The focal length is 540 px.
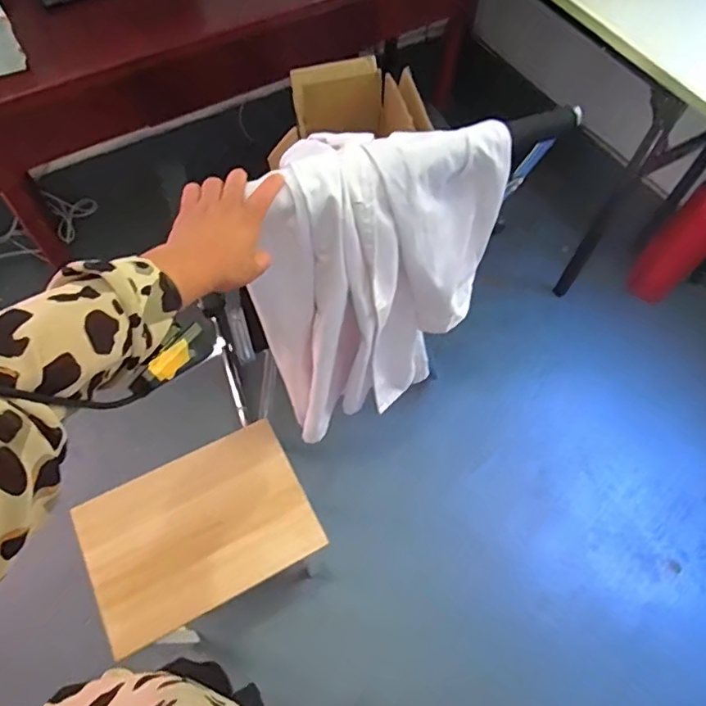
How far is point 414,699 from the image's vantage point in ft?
3.60

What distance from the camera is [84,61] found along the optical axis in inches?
35.51

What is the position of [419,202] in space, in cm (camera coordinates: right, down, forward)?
(7.7, -17.4, 62.3)

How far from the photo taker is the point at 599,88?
46.78 inches

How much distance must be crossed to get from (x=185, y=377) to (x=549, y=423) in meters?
0.95

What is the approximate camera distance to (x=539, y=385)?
4.838 ft

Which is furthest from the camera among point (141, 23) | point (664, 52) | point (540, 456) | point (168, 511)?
point (540, 456)

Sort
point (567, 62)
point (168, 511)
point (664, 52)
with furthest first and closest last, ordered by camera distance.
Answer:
point (567, 62) → point (664, 52) → point (168, 511)

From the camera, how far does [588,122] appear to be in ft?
4.00

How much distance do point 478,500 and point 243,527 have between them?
2.204 ft

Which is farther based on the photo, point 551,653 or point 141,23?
point 551,653

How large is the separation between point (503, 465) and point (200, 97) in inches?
42.56

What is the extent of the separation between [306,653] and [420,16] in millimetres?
1410

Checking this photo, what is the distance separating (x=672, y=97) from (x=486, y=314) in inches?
26.01

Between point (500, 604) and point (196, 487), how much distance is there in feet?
2.43

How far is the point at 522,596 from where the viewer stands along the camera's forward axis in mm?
1192

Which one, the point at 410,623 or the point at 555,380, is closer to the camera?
the point at 410,623

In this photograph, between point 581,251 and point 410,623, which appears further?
point 581,251

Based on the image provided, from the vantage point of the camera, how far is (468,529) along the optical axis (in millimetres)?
1275

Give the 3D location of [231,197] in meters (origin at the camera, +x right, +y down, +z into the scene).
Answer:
(-0.119, -0.152, 0.528)

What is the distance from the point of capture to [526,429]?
1.40 m

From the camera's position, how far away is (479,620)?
1.17 m

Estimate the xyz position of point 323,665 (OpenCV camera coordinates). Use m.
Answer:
(-0.064, 0.667, 1.150)
